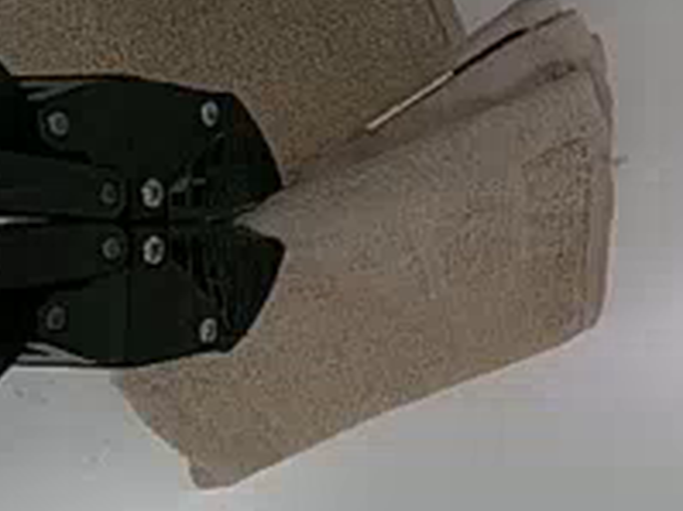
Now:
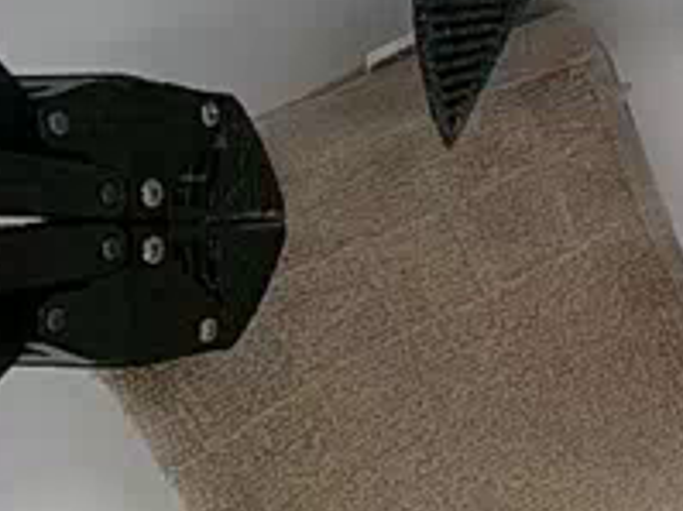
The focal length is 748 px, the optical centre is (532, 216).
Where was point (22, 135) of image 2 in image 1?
on the gripper
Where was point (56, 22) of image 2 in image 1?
out of view
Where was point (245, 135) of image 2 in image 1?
on the gripper
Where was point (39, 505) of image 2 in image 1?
out of view
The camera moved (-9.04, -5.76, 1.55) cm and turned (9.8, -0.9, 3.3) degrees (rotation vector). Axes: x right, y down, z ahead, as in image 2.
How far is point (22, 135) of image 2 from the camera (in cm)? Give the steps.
Same point in image 1: it moves with the camera, so can't triangulate
Depth ≈ 12.3 cm
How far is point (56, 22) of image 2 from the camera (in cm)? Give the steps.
Same point in image 1: out of view, so can't triangulate
Depth ≈ 21.4 cm
